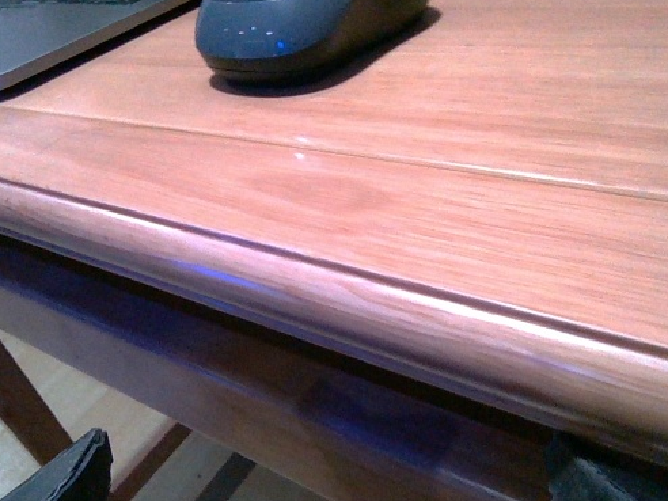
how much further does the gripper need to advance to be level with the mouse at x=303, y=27 119mm in the pointing direction.
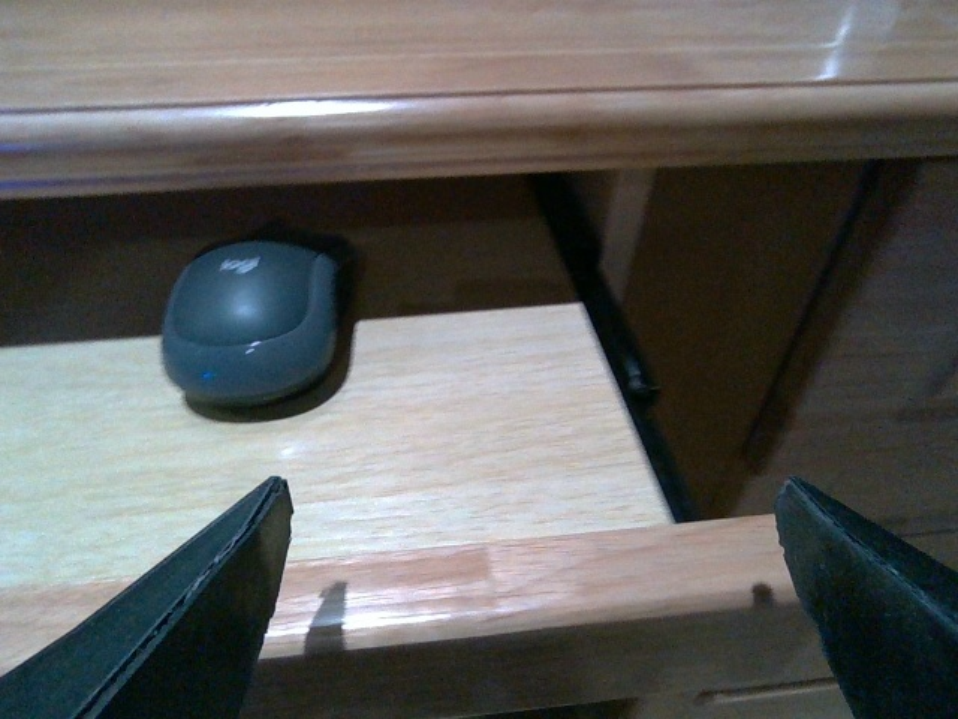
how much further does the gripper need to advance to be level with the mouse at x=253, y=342 81mm in the pointing direction.
